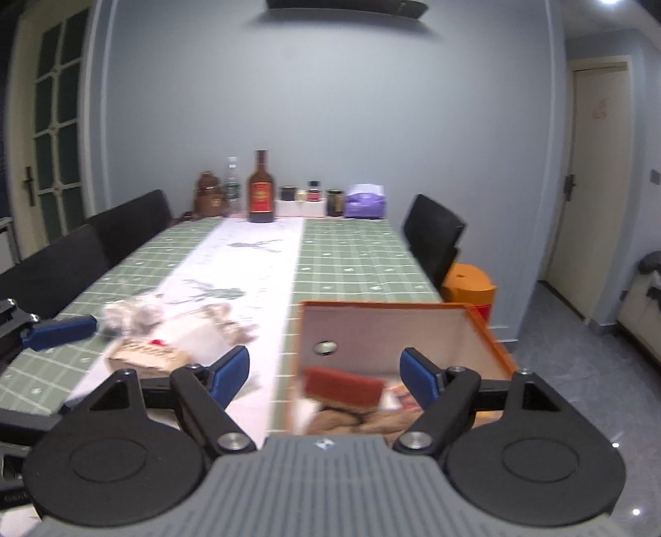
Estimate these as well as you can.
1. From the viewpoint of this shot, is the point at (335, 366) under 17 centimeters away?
no
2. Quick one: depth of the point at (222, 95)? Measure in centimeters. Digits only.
100.2
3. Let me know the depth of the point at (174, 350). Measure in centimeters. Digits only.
32.4
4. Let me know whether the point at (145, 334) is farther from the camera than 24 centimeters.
yes
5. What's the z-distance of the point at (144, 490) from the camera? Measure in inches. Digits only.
1.5
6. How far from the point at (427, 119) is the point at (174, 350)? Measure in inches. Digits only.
46.1
